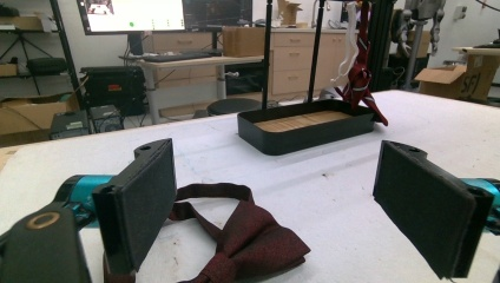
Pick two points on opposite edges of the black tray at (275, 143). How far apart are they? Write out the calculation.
Physical size ~ 19.2 cm
Opposite edges: (240, 136), (372, 117)
Size in the image = sqrt((372 - 240)**2 + (136 - 117)**2) = 133 px
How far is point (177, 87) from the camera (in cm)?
187.1
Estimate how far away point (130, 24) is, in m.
1.472
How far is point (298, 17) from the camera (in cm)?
302.7
